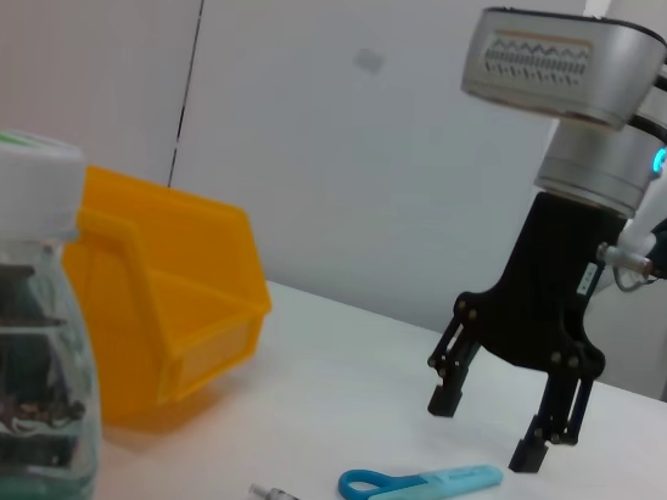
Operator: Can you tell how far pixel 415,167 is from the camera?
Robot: approximately 82.4 centimeters
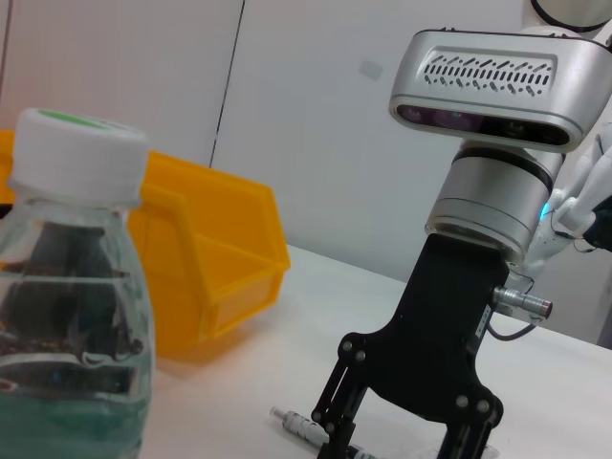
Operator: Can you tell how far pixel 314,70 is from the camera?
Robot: approximately 80.6 centimeters
